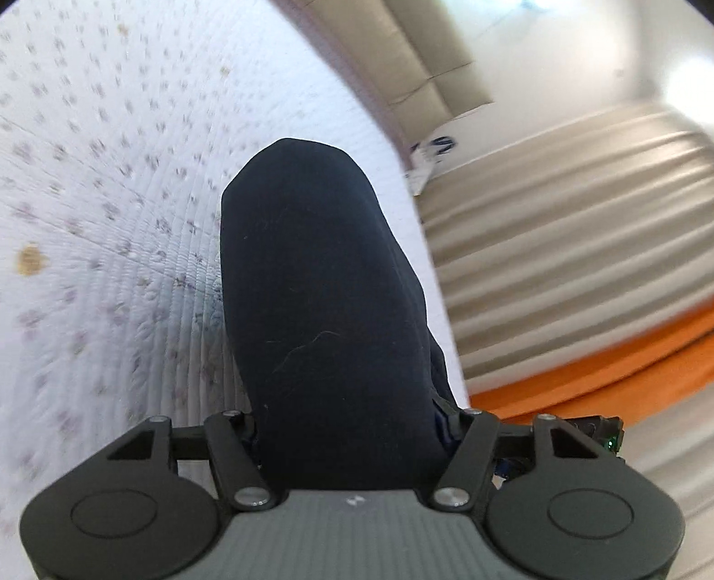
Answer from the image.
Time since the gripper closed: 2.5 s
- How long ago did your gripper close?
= My gripper closed 2.5 s ago.
- Give me the direct distance from point (473, 71) to the bed near (104, 183). Report lengths in cm. Digits only.
= 168.1
- Which of point (458, 472) and the bed near (104, 183) is at the front, depth-wise?
= point (458, 472)
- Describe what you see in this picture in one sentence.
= A gripper holds a bunched piece of dark fabric over a light, patterned quilted surface, with pale and orange curtains in the background.
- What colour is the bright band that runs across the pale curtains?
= The bright band is orange.
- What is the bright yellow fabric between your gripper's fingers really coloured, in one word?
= Dark
